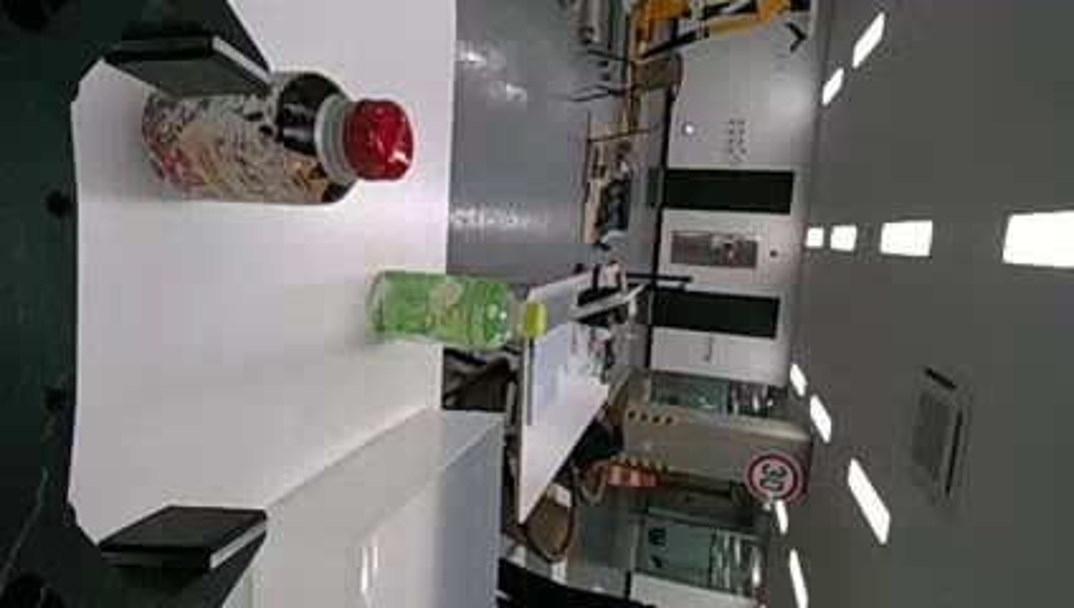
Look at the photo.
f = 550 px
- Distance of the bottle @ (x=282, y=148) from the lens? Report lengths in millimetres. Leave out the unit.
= 247
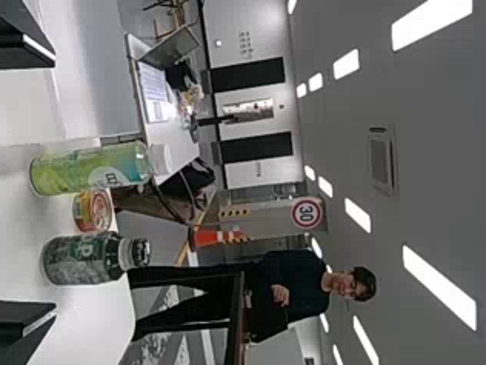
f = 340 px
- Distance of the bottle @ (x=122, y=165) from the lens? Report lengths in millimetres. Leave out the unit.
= 419
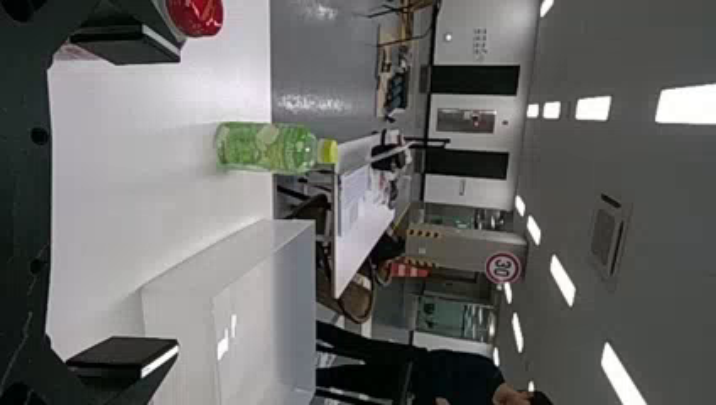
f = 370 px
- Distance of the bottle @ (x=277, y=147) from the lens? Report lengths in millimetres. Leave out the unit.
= 440
